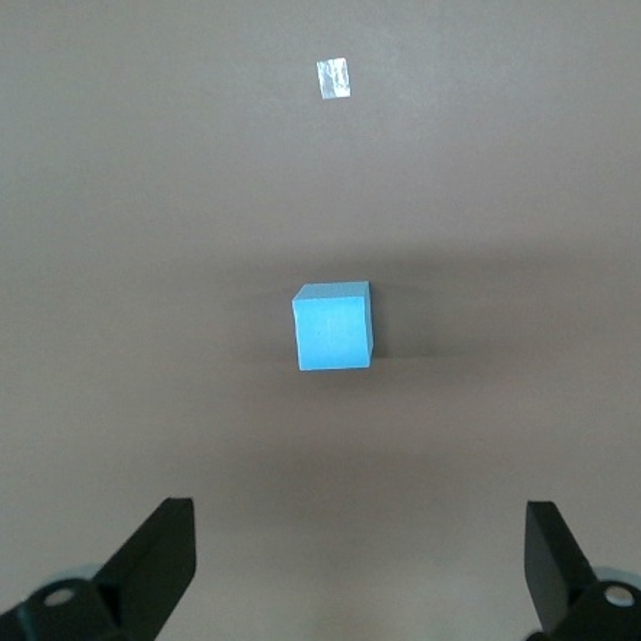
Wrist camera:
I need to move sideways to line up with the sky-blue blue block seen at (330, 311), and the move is four centimetres left.
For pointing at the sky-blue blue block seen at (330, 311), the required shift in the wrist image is up.
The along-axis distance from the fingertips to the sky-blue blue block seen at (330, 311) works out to twenty-nine centimetres.
